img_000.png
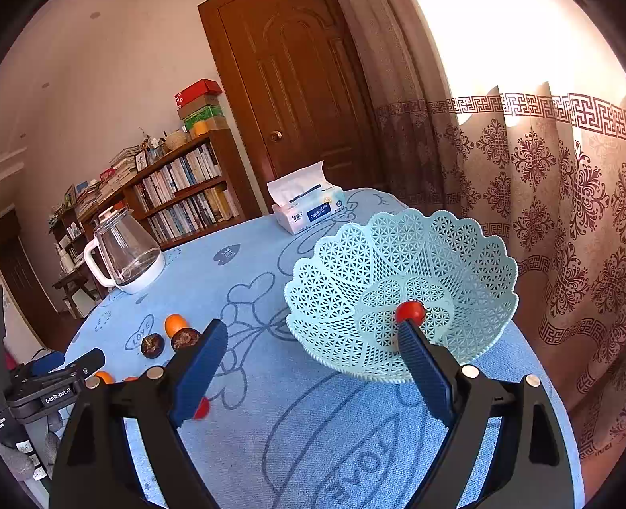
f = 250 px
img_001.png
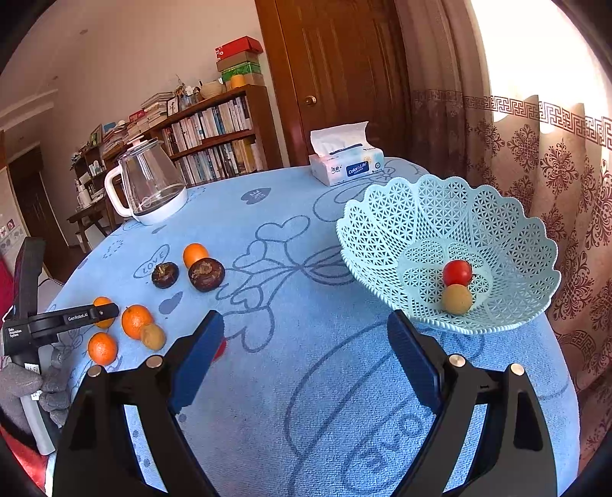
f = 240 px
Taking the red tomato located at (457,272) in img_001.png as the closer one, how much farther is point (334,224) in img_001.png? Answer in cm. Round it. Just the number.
14
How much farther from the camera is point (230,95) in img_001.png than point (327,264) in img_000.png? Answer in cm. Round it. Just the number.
75
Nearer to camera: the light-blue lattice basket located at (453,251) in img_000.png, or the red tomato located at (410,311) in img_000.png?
red tomato
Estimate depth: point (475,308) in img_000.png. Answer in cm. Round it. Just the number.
18
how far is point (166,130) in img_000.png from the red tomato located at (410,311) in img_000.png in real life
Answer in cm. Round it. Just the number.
168
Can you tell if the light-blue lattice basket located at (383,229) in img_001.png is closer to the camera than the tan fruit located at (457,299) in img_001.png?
No
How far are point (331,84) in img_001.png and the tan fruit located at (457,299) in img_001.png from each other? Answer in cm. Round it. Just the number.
137
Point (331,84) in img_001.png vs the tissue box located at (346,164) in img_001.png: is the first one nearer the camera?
No
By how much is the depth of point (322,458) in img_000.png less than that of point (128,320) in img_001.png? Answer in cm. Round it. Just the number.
5
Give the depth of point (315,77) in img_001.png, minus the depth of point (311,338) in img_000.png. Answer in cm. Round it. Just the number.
90
